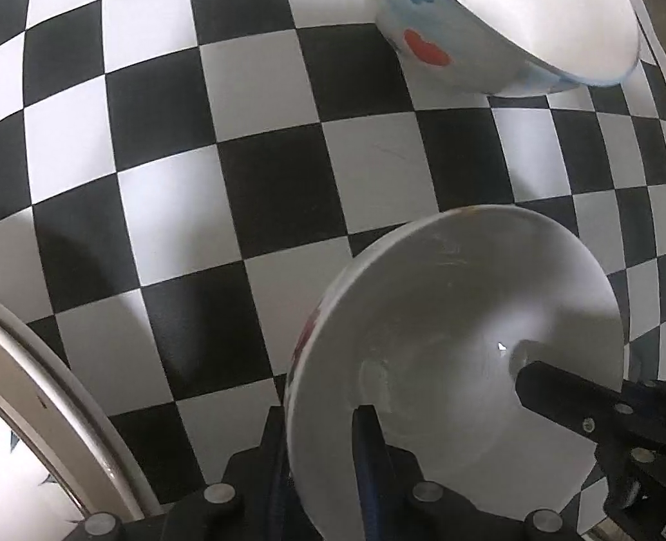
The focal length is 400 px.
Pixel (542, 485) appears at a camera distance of 12.2 centimetres.
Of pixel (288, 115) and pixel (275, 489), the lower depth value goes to pixel (275, 489).
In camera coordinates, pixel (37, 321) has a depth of 11.7 centimetres.
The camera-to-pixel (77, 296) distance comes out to 12.0 centimetres.
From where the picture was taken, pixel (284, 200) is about 13.6 centimetres away.
